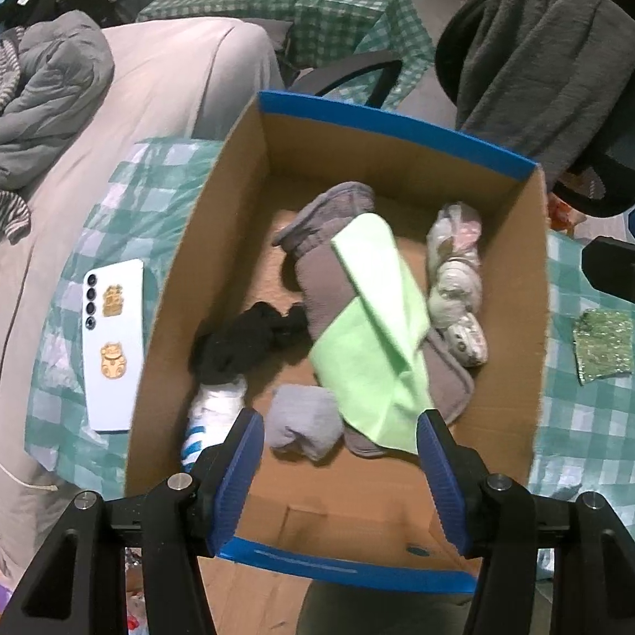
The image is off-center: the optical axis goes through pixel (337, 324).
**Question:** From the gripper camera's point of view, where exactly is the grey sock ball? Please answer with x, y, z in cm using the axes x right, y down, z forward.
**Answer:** [-2.5, 6.3, 22.4]

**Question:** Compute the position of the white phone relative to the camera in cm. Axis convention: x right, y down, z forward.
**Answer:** [-20.9, 1.4, 26.6]

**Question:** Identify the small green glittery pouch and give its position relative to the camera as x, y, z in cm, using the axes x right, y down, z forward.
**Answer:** [29.8, 2.3, 29.0]

